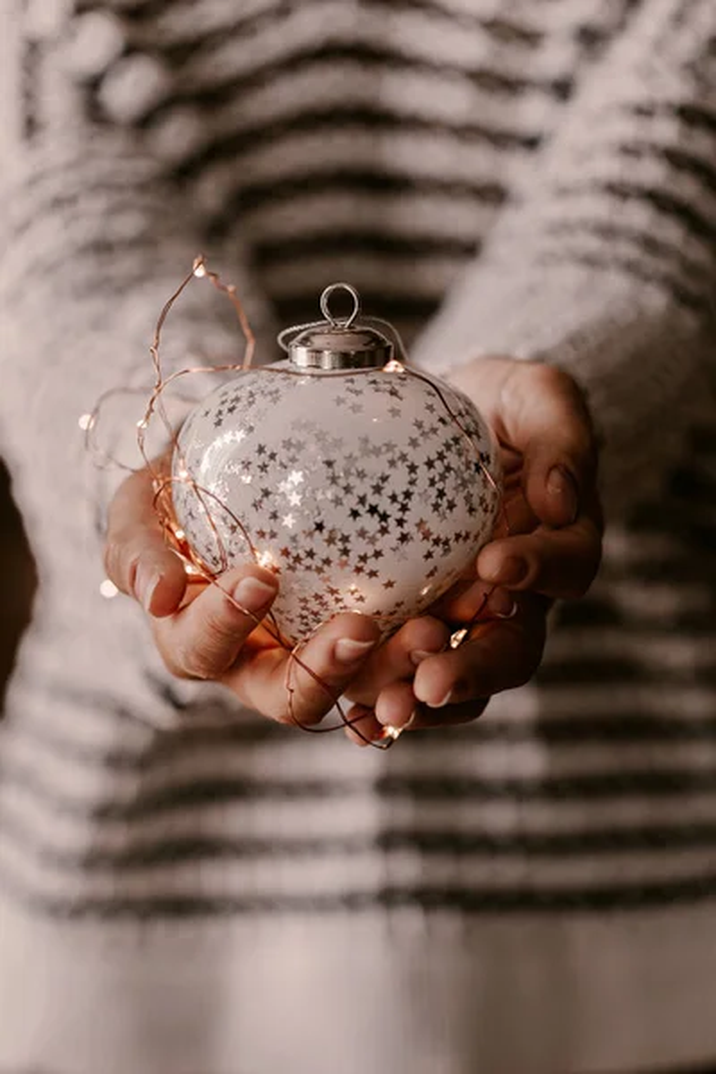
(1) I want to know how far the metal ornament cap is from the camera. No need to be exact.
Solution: Looks like 53 cm.
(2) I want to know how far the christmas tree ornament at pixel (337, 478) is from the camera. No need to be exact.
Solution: Looks like 51 cm.
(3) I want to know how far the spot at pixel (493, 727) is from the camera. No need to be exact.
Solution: Looks like 74 cm.
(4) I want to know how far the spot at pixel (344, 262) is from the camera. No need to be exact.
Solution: Looks like 78 cm.
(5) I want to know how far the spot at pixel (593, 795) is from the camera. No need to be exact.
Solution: Looks like 75 cm.
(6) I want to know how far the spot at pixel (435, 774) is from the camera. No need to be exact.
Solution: Looks like 74 cm.
